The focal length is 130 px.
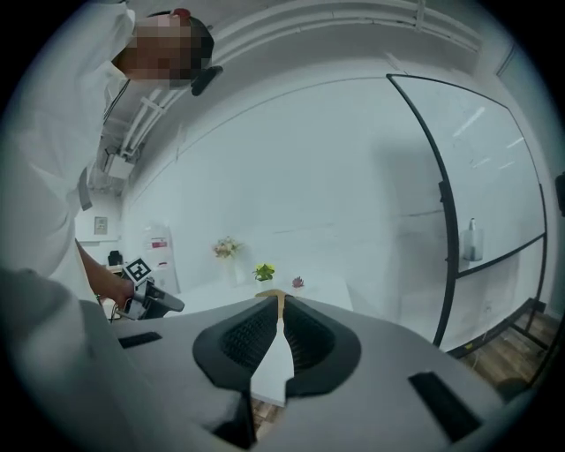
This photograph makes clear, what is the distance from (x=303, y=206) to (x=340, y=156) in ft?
1.164

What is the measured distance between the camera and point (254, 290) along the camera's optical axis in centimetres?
67.7

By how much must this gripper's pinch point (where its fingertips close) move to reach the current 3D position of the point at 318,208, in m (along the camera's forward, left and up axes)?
(0.601, -0.184, 0.161)

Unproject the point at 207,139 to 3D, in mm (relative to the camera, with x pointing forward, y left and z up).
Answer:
(1048, 758, 861)

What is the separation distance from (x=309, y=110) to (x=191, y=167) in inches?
46.32

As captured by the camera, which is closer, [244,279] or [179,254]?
[244,279]

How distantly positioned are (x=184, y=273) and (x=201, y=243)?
0.444m

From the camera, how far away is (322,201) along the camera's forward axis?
0.700 metres

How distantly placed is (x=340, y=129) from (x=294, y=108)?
38.8 cm

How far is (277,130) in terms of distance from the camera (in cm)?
80.1

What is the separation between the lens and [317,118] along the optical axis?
0.712 m

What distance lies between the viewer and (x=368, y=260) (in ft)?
2.020

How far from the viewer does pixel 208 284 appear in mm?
959

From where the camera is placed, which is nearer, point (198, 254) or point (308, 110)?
point (308, 110)

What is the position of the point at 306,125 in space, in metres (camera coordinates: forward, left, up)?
(0.734, -0.138, 0.665)

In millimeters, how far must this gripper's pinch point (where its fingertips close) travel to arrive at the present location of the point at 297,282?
514

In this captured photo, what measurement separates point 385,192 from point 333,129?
0.486 meters

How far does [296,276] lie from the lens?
2.421 feet

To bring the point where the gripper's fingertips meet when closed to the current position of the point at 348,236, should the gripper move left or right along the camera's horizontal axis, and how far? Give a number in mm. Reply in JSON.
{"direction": "right", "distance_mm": 331}

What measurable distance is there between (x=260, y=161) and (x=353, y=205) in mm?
641

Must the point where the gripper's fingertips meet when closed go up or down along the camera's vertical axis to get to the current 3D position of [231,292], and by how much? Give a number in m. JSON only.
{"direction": "down", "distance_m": 0.310}

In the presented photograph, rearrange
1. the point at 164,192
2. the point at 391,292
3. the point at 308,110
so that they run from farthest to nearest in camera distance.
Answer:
the point at 164,192 > the point at 308,110 > the point at 391,292

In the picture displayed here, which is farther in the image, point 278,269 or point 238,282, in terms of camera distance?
point 238,282

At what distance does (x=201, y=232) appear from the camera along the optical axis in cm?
99.8

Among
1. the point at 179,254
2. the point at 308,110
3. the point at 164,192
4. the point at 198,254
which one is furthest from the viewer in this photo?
the point at 164,192

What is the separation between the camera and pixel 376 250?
0.604 m

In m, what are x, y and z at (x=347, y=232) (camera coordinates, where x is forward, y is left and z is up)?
(0.655, -0.319, -0.020)
